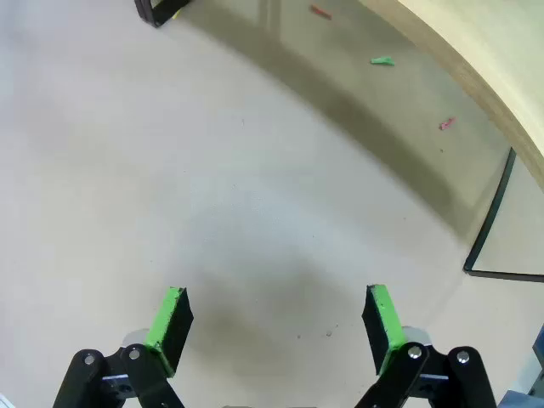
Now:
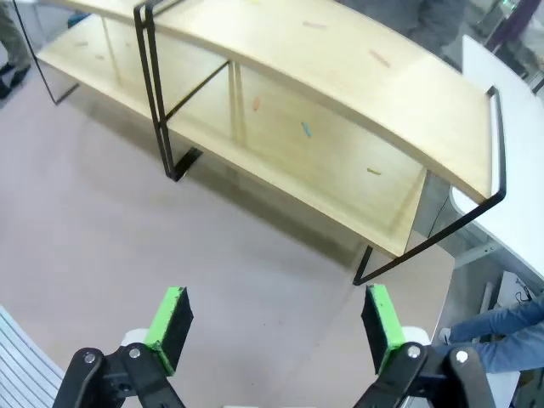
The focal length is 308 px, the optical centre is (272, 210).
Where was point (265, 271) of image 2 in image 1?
[317, 226]
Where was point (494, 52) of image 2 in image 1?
out of view
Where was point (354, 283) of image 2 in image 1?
[465, 269]
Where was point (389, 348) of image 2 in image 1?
on the gripper
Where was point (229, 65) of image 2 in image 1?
out of view
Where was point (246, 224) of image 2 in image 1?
[290, 120]
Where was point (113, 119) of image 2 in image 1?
out of view
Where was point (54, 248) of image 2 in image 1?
out of view
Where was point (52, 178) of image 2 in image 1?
out of view
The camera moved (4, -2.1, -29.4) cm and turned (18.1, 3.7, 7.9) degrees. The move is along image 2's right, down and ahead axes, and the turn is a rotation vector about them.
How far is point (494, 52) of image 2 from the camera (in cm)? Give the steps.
Match in image 1: out of view, so can't triangulate
Estimated depth ≈ 208.2 cm
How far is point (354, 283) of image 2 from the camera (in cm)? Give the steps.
Match in image 1: (465, 269)
Lens distortion: too large to triangulate
Estimated depth ≈ 54.2 cm
